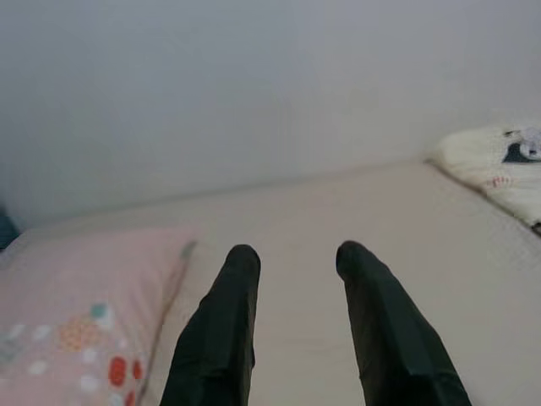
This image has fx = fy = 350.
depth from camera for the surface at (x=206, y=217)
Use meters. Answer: Roughly 0.871 m.
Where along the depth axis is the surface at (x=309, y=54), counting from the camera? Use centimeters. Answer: 85.1 cm from the camera.
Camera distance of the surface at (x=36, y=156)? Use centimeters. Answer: Roughly 88.0 cm from the viewpoint.
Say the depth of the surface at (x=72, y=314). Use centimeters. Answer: It's roughly 47.4 cm from the lens.
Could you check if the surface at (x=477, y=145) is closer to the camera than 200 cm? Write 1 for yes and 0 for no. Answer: 1
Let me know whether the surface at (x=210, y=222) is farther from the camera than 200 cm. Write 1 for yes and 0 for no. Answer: 0
